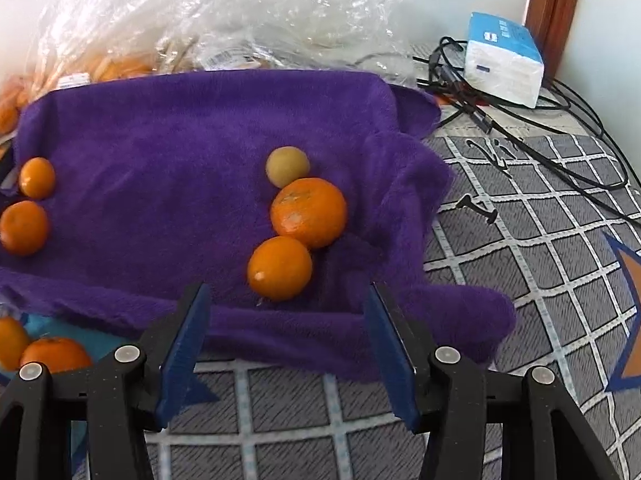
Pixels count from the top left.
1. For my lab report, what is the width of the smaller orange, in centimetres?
3.0
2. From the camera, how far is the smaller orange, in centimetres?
16.2
